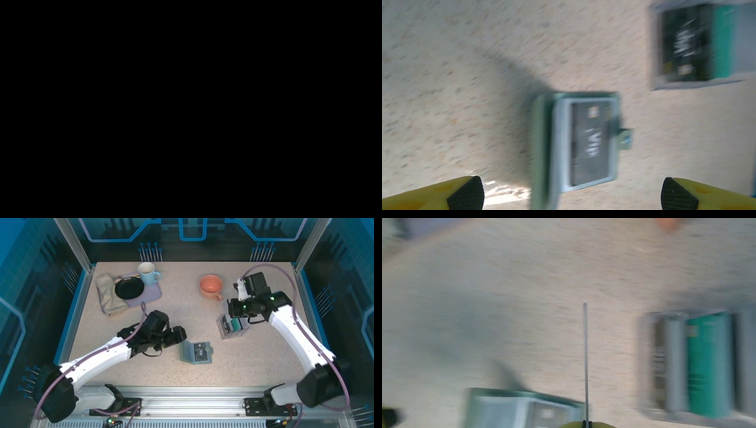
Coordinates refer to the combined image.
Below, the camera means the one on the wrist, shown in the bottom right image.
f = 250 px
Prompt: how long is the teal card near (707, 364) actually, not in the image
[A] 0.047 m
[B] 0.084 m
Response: [B] 0.084 m

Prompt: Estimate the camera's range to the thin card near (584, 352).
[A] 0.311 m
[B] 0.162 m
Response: [A] 0.311 m

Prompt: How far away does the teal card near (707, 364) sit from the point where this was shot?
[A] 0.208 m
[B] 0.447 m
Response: [A] 0.208 m

